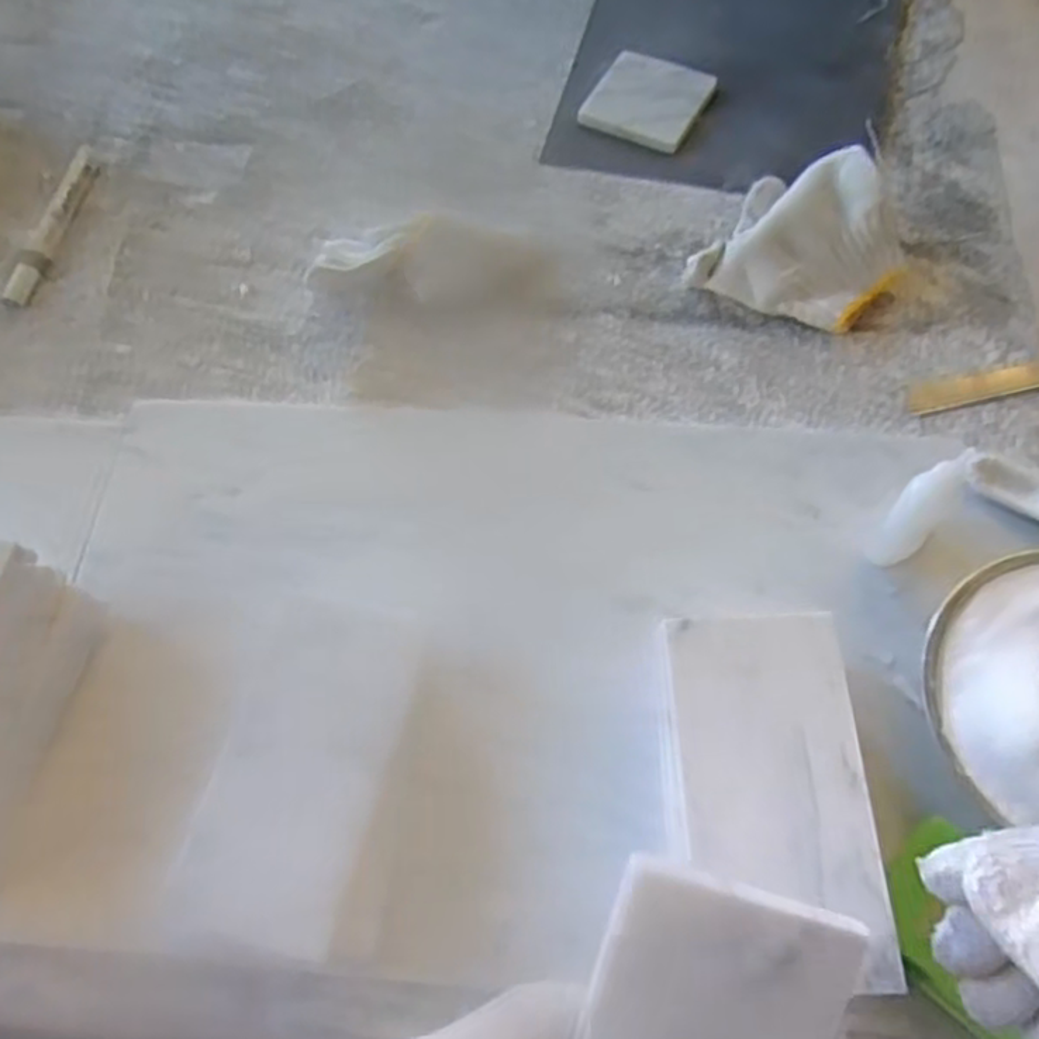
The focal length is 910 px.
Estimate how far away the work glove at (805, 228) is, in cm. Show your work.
Edges: (686, 262), (902, 260)
Real span across the view ≈ 13.5 cm
Span in the image = sqrt((902 - 686)^2 + (262 - 260)^2) = 216 px
Depth = focal length * real span / span in the image = 910 * 13.5 / 216 = 56.9 cm
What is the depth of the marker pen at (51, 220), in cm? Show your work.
Edges: (91, 147), (11, 306)
Real span across the view ≈ 12.4 cm
Span in the image = sqrt((91 - 11)^2 + (306 - 147)^2) = 178 px
Depth = focal length * real span / span in the image = 910 * 12.4 / 178 = 63.4 cm
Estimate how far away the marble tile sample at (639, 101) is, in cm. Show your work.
Edges: (597, 83), (698, 117)
Real span across the view ≈ 7.7 cm
Span in the image = sqrt((698 - 597)^2 + (117 - 83)^2) = 107 px
Depth = focal length * real span / span in the image = 910 * 7.7 / 107 = 65.5 cm
